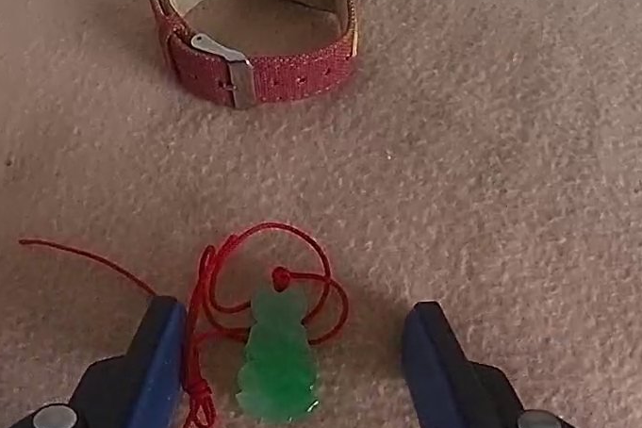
The green jade pendant — how wide is it in reality? Give it in cm.
Answer: 1.4
Give me the depth of the green jade pendant. Give it in cm.
Answer: 11.4
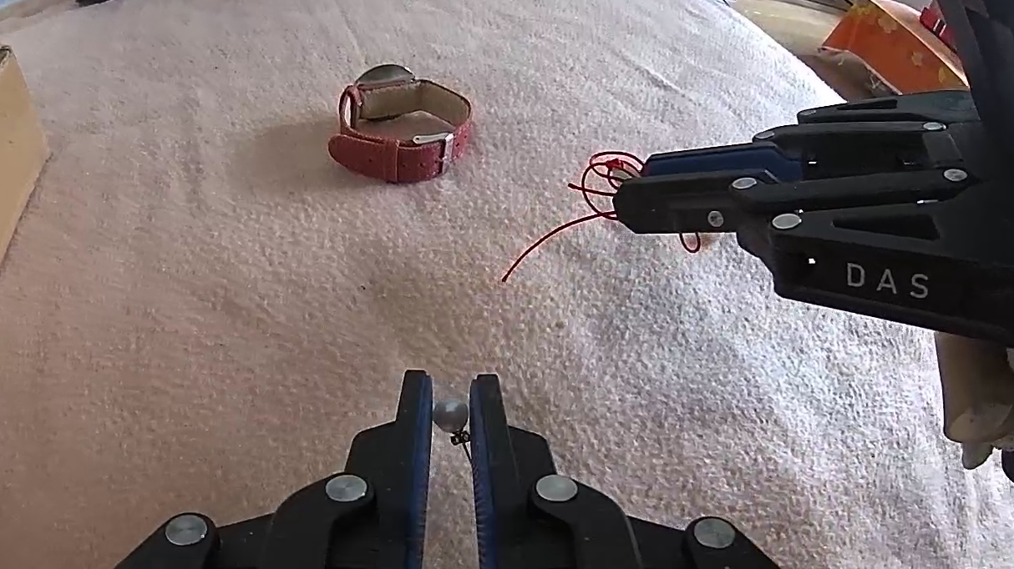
The red-strap watch — how wide is it in reality? Give it in cm.
Answer: 5.8
Give me the depth of the red-strap watch. Give it in cm.
Answer: 22.6
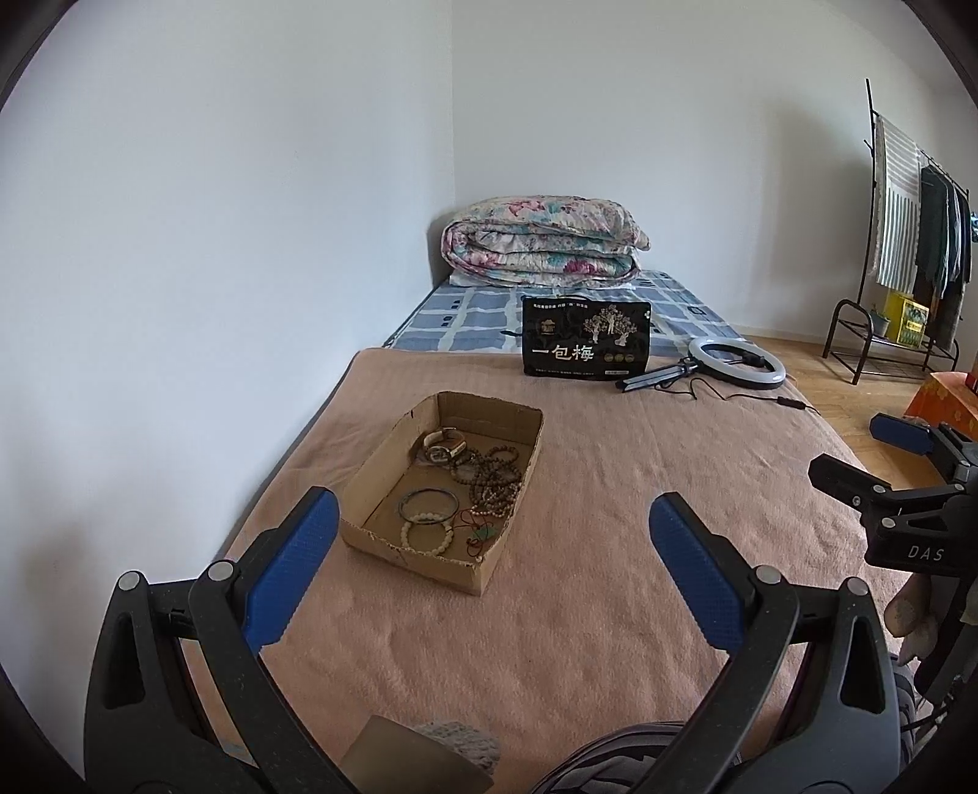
The black snack bag — how wide is it in reality? Give it in cm.
Answer: 14.9
Give me the depth of the black snack bag. Give it in cm.
Answer: 66.5
